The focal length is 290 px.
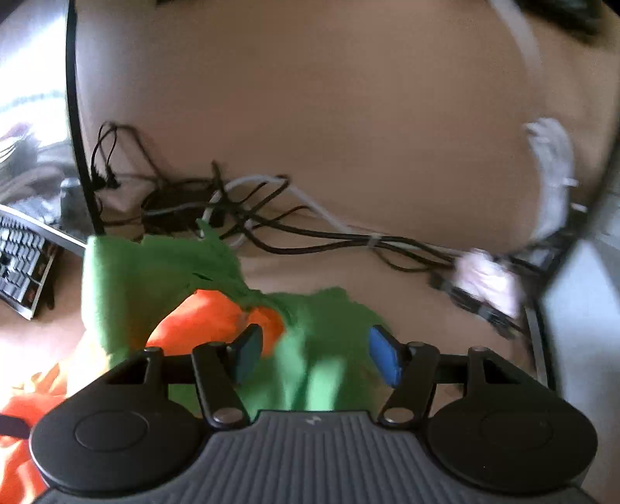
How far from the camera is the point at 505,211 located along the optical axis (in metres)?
0.271

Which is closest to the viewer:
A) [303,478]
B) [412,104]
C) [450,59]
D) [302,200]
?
[303,478]

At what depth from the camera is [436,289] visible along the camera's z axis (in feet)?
0.780

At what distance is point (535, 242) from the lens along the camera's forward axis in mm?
233

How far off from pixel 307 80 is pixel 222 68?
0.364 ft

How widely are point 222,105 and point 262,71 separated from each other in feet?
0.246

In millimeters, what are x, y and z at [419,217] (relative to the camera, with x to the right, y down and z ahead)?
(115, -52, 304)

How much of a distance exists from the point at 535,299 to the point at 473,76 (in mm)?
229

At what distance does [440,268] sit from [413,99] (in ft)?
0.590

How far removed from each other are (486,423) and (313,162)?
1.088 feet

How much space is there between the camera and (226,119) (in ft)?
1.090

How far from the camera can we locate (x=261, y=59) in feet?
0.872

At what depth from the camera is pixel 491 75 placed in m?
0.206

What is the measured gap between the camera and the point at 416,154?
301mm

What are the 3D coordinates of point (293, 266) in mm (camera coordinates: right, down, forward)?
(-20, 2, 260)

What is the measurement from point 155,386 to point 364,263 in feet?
0.716

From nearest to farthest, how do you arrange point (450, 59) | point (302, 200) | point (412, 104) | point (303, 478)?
1. point (303, 478)
2. point (450, 59)
3. point (412, 104)
4. point (302, 200)

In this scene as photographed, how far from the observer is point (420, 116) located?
269mm

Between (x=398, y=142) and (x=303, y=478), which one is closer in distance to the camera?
(x=303, y=478)

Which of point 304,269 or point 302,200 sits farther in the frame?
point 302,200

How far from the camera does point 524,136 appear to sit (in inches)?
9.28

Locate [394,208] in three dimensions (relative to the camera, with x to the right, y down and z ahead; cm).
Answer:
(9.0, -6.4, 31.7)

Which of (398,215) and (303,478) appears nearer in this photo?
(303,478)
